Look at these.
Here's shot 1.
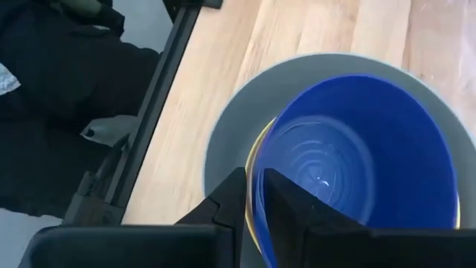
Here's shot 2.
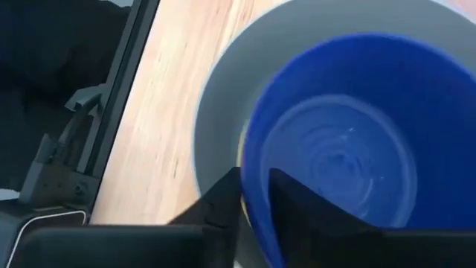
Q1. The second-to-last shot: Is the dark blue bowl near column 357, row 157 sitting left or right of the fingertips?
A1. right

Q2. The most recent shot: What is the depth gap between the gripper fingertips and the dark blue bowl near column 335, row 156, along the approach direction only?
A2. 33 millimetres

